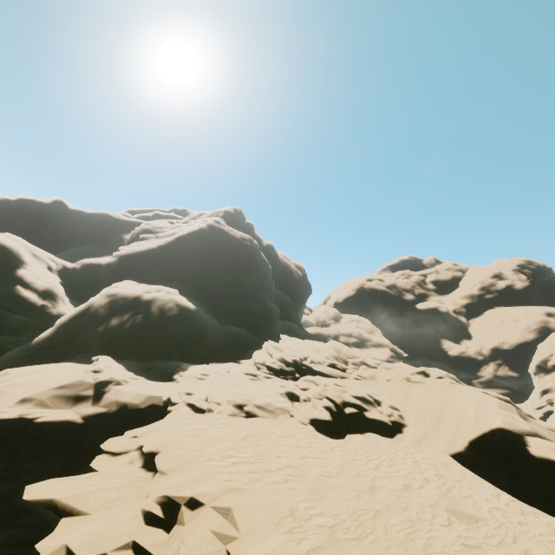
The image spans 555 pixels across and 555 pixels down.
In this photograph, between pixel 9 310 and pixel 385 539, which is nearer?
pixel 385 539

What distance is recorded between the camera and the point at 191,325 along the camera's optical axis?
88.7 feet

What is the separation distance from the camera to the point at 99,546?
14.2 feet

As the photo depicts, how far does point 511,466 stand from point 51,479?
43.2ft

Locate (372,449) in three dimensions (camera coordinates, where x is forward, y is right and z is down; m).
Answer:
(9.31, 3.19, 5.78)

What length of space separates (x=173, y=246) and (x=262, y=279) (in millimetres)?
15636

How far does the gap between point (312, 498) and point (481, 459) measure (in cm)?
753

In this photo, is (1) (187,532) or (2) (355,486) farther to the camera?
(2) (355,486)

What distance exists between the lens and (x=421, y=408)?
1236cm

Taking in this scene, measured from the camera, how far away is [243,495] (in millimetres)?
4984

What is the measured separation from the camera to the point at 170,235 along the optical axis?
40.5 m

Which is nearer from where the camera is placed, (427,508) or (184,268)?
(427,508)

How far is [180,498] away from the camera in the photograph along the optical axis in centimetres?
500

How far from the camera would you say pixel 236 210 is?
194 feet

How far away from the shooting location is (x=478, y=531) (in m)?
4.72

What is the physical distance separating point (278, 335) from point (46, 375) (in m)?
29.7

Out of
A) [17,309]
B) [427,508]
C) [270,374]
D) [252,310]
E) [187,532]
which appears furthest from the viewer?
[252,310]

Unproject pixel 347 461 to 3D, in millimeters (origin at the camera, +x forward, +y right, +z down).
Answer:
(7719, 1942, 5126)

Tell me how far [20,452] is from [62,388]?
2.97 metres

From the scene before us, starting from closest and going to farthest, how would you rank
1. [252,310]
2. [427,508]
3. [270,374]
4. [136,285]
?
[427,508] → [270,374] → [136,285] → [252,310]

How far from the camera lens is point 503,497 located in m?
6.61

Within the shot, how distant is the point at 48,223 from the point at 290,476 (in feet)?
178

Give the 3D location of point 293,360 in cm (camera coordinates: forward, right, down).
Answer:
(2033, 118, 607)
